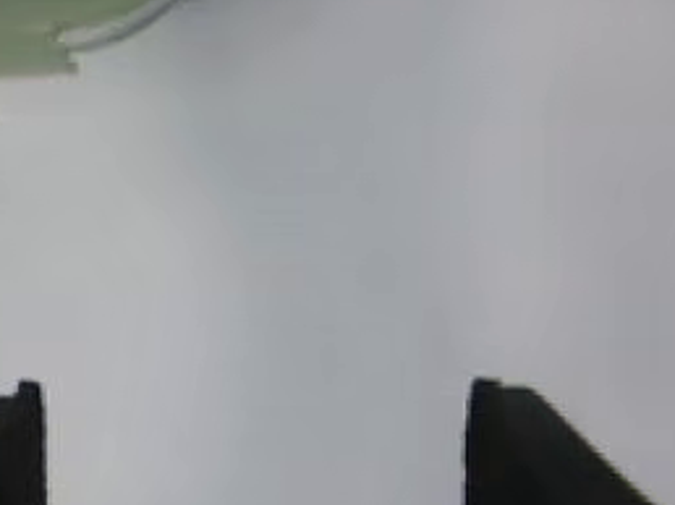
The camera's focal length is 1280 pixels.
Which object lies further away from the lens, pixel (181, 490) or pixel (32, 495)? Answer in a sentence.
Pixel (181, 490) is the more distant one.

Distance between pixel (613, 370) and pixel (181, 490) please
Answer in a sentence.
It comes to 9.3 cm.

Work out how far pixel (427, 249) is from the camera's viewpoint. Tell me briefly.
Roughly 27.2 cm from the viewpoint.

